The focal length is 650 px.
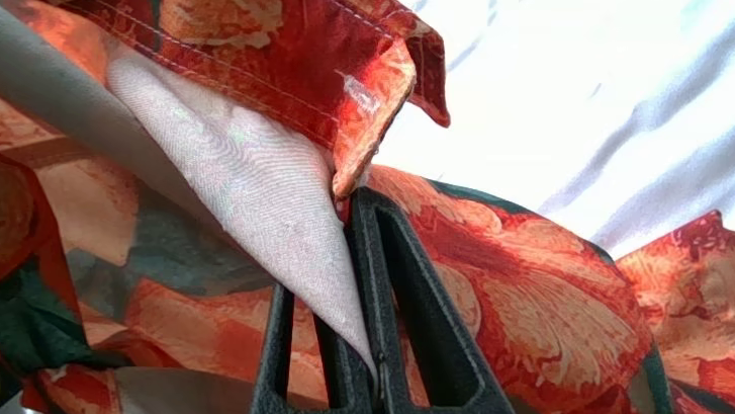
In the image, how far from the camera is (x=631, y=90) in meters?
0.335

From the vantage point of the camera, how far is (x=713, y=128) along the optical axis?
1.008 ft

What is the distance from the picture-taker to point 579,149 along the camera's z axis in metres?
0.337

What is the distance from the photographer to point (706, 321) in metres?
0.269

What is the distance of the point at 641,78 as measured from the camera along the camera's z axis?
33.5 cm

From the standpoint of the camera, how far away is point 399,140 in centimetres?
39.8

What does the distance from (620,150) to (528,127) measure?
0.052 meters

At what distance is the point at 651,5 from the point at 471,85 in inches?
3.89

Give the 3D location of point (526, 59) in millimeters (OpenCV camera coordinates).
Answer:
(87, -82, 380)

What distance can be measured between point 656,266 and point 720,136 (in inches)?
2.62

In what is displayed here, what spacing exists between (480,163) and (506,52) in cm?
7.3

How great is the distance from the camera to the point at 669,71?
32.8 centimetres

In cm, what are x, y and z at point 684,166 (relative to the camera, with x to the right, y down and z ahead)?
(13.9, -1.7, 30.7)

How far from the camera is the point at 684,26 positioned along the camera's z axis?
33.2 centimetres

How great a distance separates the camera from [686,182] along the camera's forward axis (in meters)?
0.303

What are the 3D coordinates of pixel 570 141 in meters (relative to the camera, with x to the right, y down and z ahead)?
(0.100, -0.032, 0.341)
